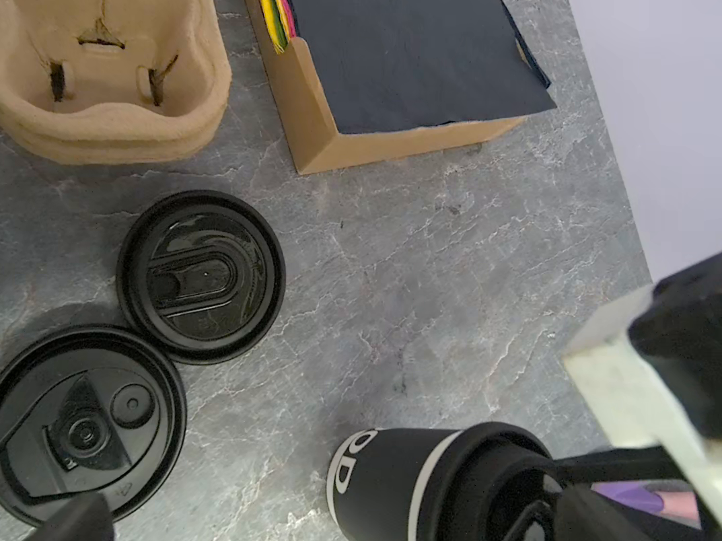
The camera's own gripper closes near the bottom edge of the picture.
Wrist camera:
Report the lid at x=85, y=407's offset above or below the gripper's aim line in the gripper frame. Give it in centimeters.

5.9 cm down.

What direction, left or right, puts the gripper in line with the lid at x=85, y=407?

Left.

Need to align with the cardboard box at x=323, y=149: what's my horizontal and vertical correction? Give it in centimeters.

0.3 cm to the right, 2.1 cm up.

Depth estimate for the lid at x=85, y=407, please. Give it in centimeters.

20.5 cm.

